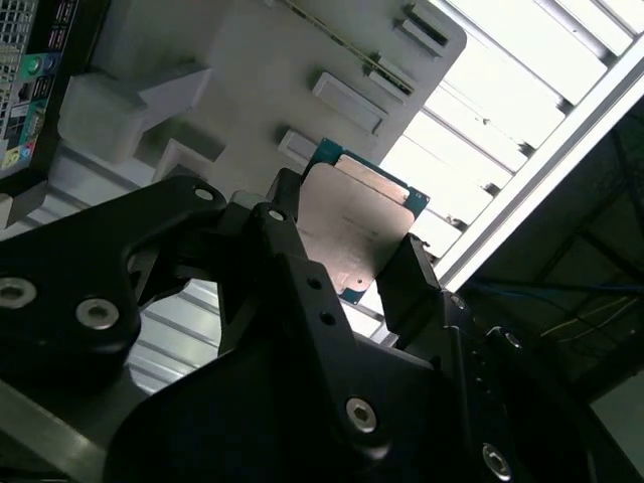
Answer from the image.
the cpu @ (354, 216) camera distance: 140 mm
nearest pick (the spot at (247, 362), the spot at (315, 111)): The spot at (247, 362)
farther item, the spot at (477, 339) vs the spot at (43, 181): The spot at (43, 181)
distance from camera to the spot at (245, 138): 304 mm
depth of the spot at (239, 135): 303 mm
